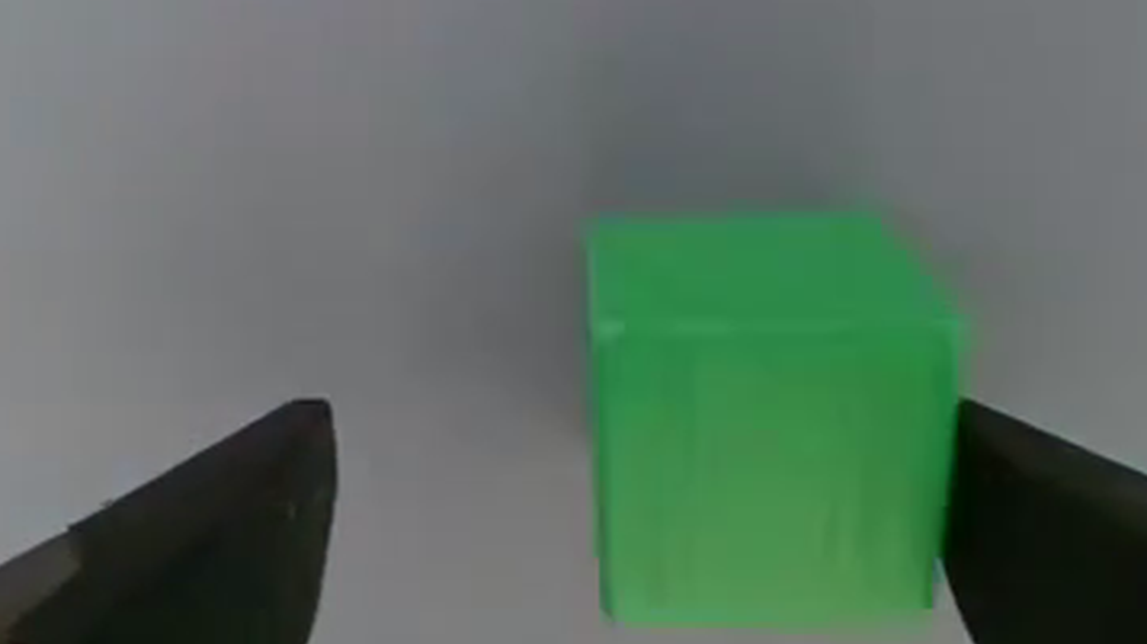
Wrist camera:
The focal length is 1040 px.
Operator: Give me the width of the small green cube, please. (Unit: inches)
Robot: 1.2 inches
